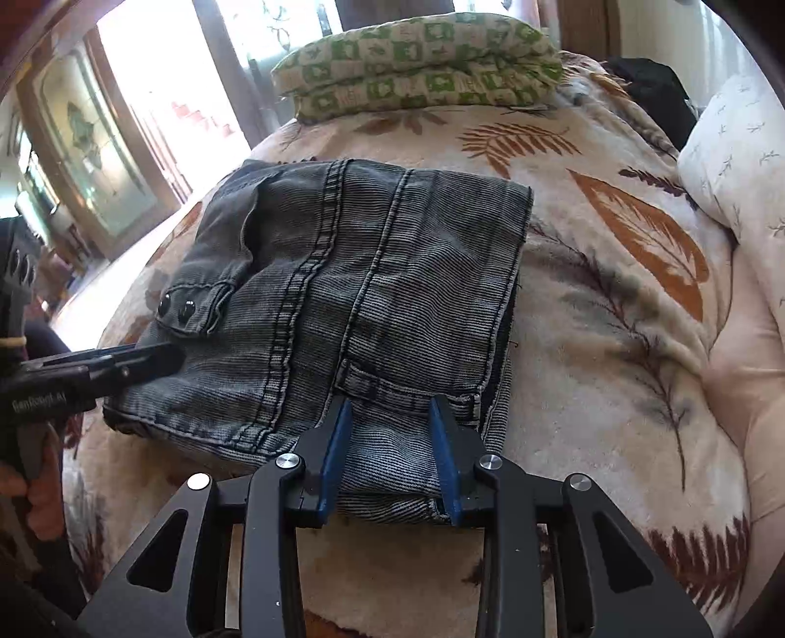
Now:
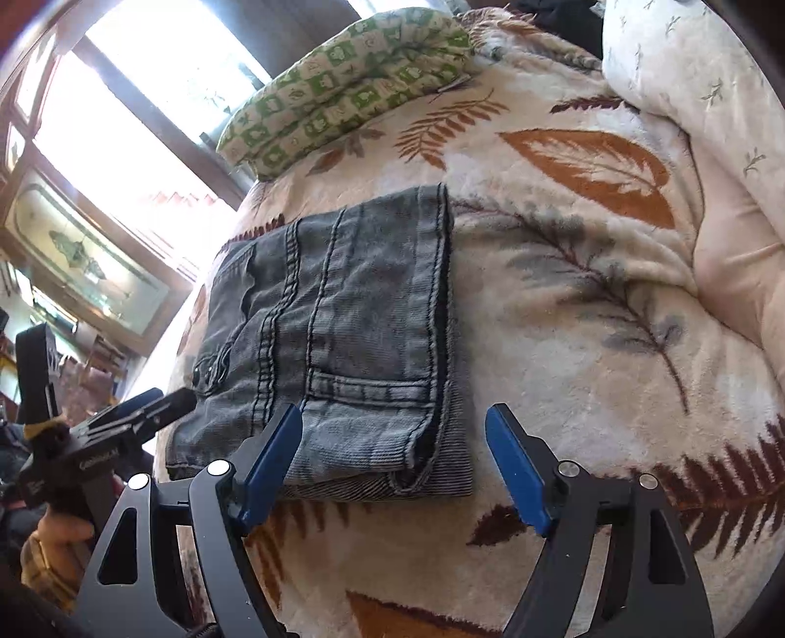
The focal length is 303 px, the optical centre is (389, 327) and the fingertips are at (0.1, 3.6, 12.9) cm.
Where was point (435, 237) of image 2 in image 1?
[515, 243]
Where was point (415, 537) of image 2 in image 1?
[400, 561]
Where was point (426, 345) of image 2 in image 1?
[483, 360]
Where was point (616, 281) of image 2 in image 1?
[654, 352]
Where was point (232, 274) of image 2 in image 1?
[240, 193]
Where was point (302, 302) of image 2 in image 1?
[349, 269]
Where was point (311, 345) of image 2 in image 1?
[352, 329]
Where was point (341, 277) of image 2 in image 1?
[405, 253]
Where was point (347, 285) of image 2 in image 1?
[415, 269]
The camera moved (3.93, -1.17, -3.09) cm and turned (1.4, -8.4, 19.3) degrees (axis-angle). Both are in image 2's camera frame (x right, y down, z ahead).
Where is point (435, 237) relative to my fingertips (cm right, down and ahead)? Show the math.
In image 1: (515, 243)
Lens distortion: small
Corrected for the turn = (515, 243) rotated by (-1.4, 8.4, -19.3) degrees = (532, 199)
Disparity in x = 532 - 435 = 97 px
Pixels from centre = 532 - 389 = 143 px
Depth = (focal length · move right - pixels from centre · move ahead) / disparity = (303 · 3.93 - 143 · (-3.09)) / 97 = (1190.79 - (-441.87)) / 97 = 1632.66 / 97 = 16.8 cm
Right of the camera ≈ 2.6 cm
Down from the camera ≈ -5.2 cm
From the fingertips = (right, down, depth) - fingertips = (2.6, -5.2, 16.8) - (0.1, 3.6, 12.9) = (2.5, -8.8, 3.9) cm
Is that point where the fingertips would close? no
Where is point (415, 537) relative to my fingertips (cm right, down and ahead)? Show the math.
In image 1: (400, 561)
Lens distortion: too large to triangulate
Estimated depth ≈ 12.3 cm
Right of the camera ≈ 1.3 cm
Down from the camera ≈ 10.4 cm
From the fingertips = (right, down, depth) - fingertips = (1.3, 10.4, 12.3) - (0.1, 3.6, 12.9) = (1.2, 6.8, -0.6) cm
Is that point where the fingertips would close? no
